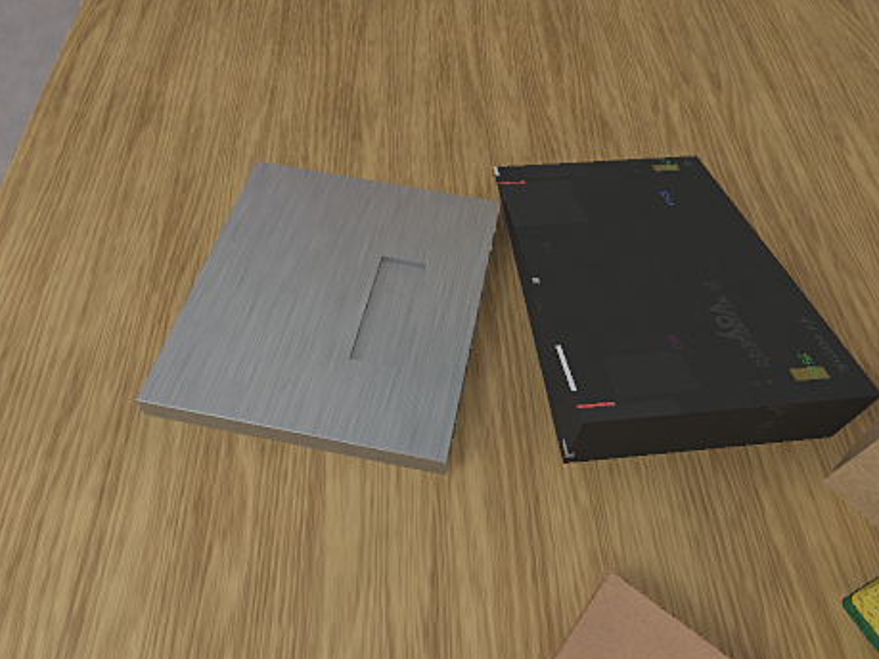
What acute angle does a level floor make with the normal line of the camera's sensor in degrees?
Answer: 55°
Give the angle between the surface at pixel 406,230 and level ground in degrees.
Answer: 0°
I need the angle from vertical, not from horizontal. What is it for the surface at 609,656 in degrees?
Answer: 90°
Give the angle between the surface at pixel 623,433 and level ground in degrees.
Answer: 90°
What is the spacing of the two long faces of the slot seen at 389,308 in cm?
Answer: 2 centimeters
